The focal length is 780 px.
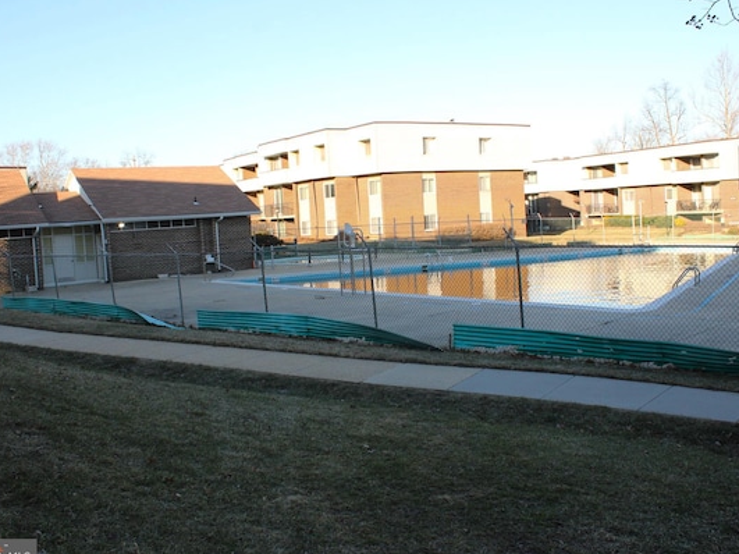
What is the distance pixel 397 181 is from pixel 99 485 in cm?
5474

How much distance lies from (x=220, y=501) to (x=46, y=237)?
105 ft

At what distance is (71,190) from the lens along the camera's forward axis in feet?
127

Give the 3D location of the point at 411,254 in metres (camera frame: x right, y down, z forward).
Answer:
(2.14, -1.17, 39.74)

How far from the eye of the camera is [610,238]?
5164 centimetres

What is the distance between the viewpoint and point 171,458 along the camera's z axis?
19.9ft

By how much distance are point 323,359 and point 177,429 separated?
5.06 meters

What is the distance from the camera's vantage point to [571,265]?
115ft

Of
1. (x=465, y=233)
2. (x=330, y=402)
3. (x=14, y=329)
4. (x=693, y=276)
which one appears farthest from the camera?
(x=465, y=233)

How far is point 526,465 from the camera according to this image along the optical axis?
633cm

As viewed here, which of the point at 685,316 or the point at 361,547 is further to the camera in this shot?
the point at 685,316

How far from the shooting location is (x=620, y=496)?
5.63 m

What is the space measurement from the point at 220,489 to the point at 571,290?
20046 mm

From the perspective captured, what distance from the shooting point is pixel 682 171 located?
2612 inches

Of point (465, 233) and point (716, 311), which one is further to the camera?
point (465, 233)

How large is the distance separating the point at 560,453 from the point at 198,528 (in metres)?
3.28

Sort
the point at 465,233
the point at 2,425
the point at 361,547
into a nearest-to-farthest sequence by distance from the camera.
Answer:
the point at 361,547 < the point at 2,425 < the point at 465,233

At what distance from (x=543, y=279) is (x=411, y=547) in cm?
2512

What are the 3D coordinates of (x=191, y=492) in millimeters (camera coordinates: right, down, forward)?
(-1232, 1488, 5424)

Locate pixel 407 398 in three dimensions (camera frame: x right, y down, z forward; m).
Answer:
(0.45, 1.45, 9.30)

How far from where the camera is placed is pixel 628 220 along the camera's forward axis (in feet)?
210

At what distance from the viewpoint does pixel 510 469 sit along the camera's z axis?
6.23 metres

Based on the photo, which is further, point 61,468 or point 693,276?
point 693,276
